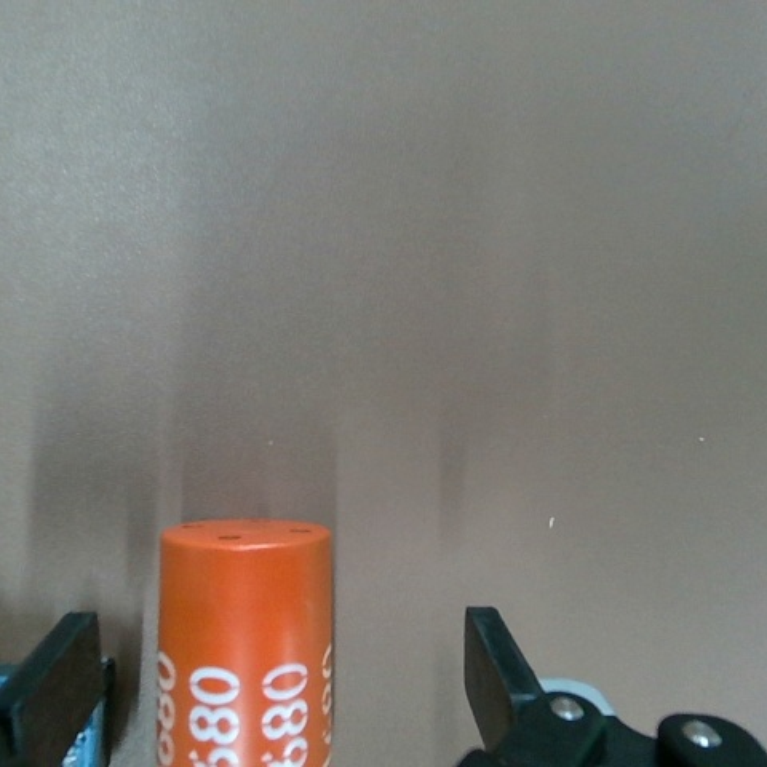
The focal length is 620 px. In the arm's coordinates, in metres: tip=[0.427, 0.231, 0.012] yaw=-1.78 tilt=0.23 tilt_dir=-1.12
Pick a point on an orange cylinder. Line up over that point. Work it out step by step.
Orange cylinder: pixel (246, 584)
Going straight down, the gripper lands at: (286, 624)
Error right in the image ≈ -0.011 m
Error up in the image ≈ 0.015 m
Image right, in the arm's axes = (cos(yaw), sin(yaw)) = (cos(-1.78), sin(-1.78)) = (-0.208, -0.978)
Image up, in the arm's axes = (-sin(yaw), cos(yaw)) = (0.978, -0.208)
Move = error right * image right + error up * image up = -0.011 * (-0.208, -0.978) + 0.015 * (0.978, -0.208) = (0.017, 0.008) m
New position = tip + move = (0.427, 0.231) + (0.017, 0.008) = (0.444, 0.239) m
Distance to move = sqrt(0.017^2 + 0.008^2) = 0.019 m
Lined up to begin with (within 0.02 m)? 0.019 < 0.02, so yes
